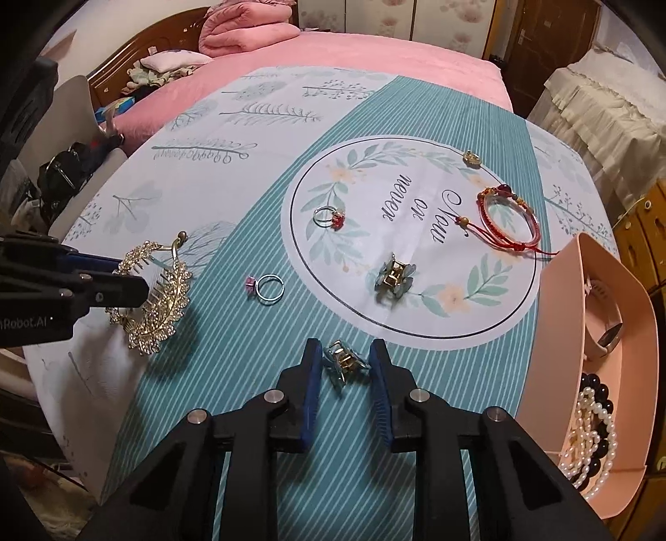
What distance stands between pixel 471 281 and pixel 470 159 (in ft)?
0.441

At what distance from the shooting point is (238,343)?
13.0cm

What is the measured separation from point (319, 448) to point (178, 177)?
0.260 meters

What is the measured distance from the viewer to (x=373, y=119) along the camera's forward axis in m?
0.234

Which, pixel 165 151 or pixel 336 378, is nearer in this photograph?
pixel 336 378

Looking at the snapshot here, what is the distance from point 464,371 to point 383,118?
260 mm

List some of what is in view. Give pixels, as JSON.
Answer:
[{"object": "watch", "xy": [610, 331]}, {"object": "black bead bracelet", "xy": [600, 385]}, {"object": "pearl strand", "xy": [593, 433]}]

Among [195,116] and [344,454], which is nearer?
[344,454]

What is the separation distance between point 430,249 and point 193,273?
0.157 meters

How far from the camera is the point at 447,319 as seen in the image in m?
0.136

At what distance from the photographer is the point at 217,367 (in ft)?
0.405

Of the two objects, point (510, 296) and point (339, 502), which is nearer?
point (339, 502)

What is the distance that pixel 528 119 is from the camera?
1.442 metres

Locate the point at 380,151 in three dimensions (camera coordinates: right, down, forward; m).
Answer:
(0.032, -0.121, 0.204)

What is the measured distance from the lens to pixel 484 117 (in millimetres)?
260

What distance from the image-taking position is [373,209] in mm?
171

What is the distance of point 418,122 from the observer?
23.4 centimetres

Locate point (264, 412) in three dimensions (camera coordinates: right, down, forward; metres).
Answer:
(-0.025, 0.039, 0.070)
